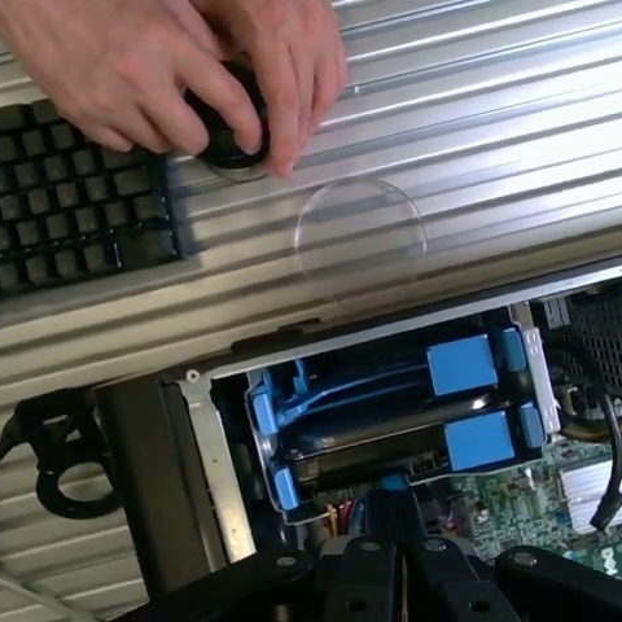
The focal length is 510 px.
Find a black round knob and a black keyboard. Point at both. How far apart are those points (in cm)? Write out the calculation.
Black round knob: at (223, 154), depth ≈ 33.7 cm
Black keyboard: at (46, 210), depth ≈ 33.1 cm
Difference across the image ≈ 12.2 cm
Depth difference = 33.7 - 33.1 = 0.6 cm
Total distance = √(difference across the image² + depth difference²) = √(12.2² + 0.6²) = 12.2 cm
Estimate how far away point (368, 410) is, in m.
0.228
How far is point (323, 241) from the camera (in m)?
0.370
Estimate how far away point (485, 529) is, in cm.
35.0
